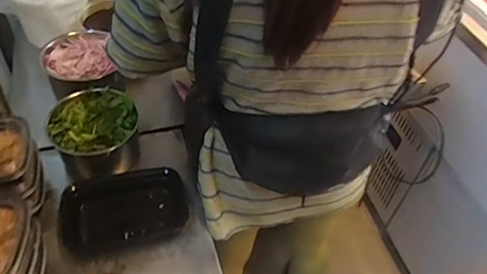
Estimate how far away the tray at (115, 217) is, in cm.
74.8
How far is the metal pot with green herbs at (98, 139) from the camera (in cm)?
82.2
